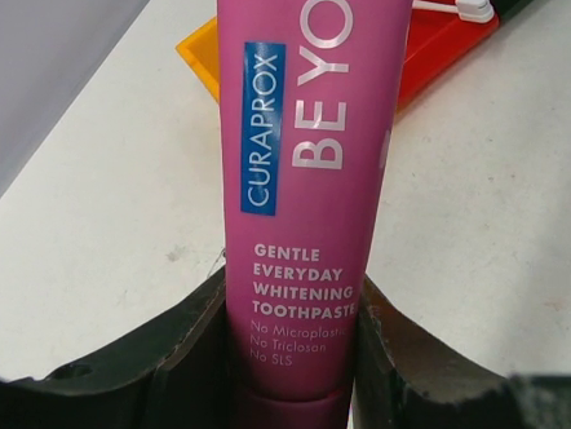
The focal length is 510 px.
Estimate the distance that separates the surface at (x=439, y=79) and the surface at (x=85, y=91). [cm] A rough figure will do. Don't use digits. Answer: Forty-two centimetres.
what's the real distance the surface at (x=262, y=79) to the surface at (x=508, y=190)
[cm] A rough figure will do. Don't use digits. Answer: Thirty-seven centimetres.
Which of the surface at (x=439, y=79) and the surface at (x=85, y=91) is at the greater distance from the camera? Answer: The surface at (x=85, y=91).
